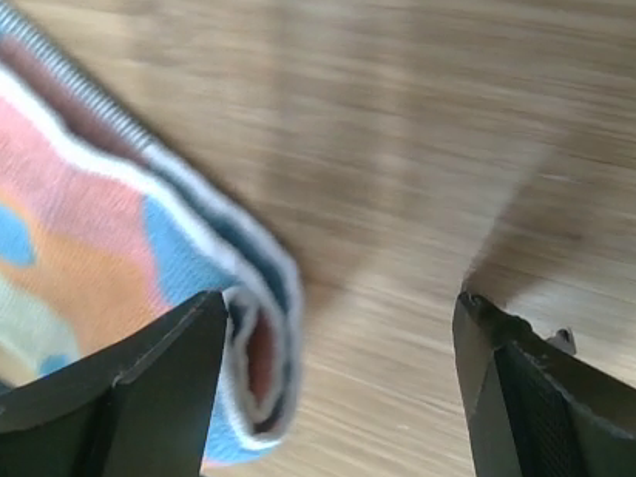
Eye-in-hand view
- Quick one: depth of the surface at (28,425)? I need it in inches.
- Along the camera's viewing axis, the surface at (28,425) is 2.7 inches out.
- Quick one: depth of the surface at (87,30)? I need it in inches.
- Along the camera's viewing axis, the surface at (87,30) is 5.7 inches out.
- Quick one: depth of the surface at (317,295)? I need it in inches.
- Along the camera's viewing axis, the surface at (317,295) is 7.0 inches out.
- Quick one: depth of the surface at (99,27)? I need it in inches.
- Along the camera's viewing axis, the surface at (99,27) is 5.6 inches out.
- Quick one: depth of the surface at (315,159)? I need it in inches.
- Along the camera's viewing axis, the surface at (315,159) is 5.5 inches out.
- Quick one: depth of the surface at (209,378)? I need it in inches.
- Along the camera's viewing axis, the surface at (209,378) is 5.3 inches out.
